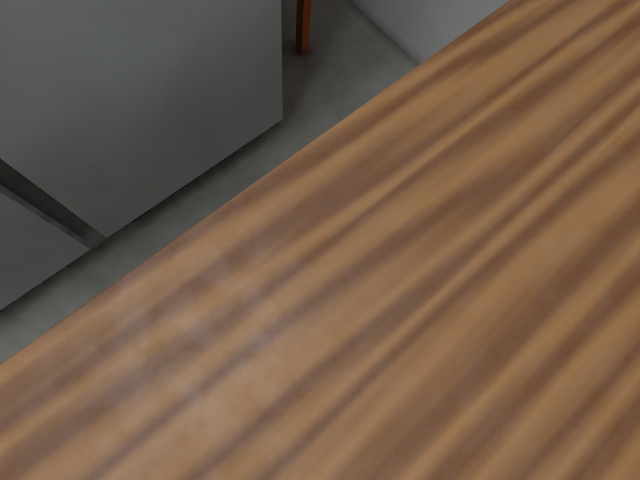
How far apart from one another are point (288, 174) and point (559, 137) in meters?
0.318

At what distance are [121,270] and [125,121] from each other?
1.749ft

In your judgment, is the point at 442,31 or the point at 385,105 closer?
the point at 385,105

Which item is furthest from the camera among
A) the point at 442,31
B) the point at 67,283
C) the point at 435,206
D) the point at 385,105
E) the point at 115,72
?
the point at 442,31

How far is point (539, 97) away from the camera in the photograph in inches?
18.59

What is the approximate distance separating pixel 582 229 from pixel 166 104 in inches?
32.75

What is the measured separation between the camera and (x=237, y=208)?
395mm

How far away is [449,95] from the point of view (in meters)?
0.462

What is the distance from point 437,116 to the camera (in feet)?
1.480

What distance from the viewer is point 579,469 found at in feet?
1.129

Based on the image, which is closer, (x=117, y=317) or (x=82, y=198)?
(x=117, y=317)

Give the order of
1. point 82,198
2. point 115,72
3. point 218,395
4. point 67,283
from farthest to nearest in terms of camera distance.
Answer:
point 67,283, point 82,198, point 115,72, point 218,395

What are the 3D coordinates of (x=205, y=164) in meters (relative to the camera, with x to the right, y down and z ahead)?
(-0.345, -0.228, 1.183)

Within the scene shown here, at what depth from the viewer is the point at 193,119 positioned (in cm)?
98.6

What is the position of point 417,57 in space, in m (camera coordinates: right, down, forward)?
(0.381, -0.712, 1.533)

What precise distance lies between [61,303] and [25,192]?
42.4cm

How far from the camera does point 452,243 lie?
15.84 inches

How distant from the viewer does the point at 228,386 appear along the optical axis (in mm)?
342

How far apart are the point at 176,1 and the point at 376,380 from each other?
72.7 centimetres

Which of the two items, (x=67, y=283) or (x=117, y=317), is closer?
(x=117, y=317)

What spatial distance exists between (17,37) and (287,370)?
0.625 metres

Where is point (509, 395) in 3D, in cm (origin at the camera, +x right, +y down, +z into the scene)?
(17.3, 14.2, 35.9)

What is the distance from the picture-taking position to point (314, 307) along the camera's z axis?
14.56 inches
